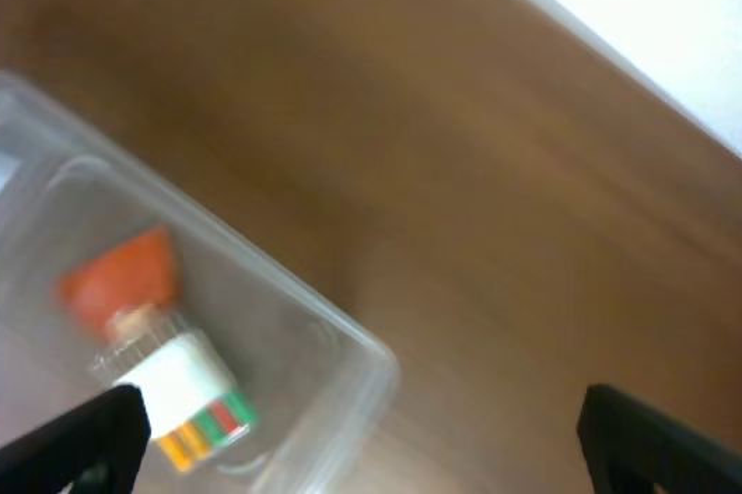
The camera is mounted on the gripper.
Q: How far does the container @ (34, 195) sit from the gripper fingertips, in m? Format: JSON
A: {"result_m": 0.375}
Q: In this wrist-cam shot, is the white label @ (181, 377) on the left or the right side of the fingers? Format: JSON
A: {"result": "left"}
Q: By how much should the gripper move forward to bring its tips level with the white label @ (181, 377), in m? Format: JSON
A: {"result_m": 0.182}
